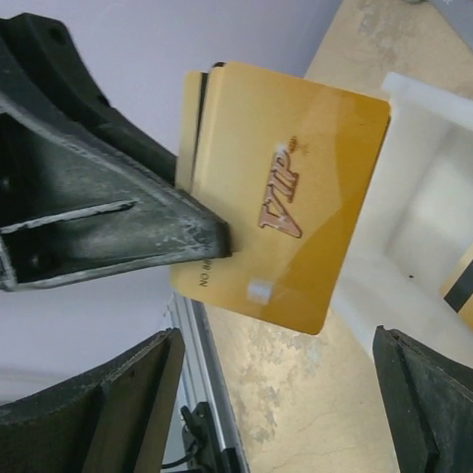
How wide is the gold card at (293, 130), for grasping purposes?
About 6 cm.
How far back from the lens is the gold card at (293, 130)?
About 13 cm.
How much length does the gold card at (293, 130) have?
About 8 cm.
